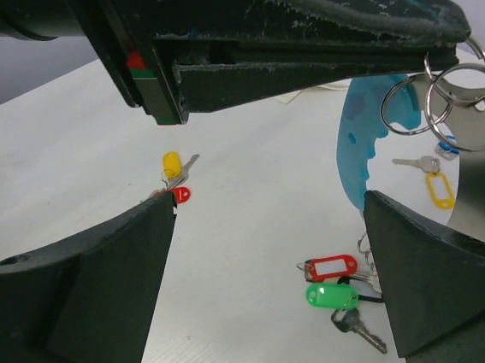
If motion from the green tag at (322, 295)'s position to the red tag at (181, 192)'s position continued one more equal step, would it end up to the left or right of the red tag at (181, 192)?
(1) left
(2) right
(1)
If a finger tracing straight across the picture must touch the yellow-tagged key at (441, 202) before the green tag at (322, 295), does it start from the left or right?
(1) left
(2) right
(2)
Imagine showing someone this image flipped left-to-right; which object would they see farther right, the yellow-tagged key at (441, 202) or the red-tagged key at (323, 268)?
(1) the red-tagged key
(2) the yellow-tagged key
(1)
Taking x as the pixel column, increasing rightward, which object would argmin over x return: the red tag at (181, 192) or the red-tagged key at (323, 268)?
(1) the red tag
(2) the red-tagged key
(1)
